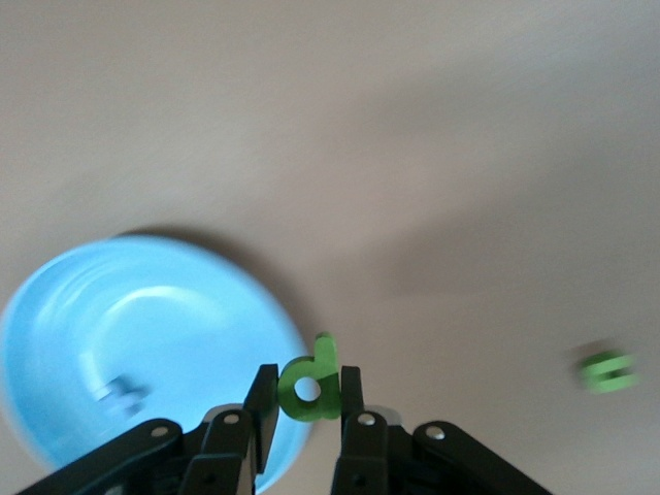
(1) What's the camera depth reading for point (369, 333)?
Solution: ~26.2 cm
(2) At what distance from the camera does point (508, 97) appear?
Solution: ~22.2 cm
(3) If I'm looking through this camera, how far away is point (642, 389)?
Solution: ~26.5 cm
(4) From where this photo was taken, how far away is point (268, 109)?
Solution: ~23.0 cm
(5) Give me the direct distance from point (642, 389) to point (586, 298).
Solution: ~7.9 cm
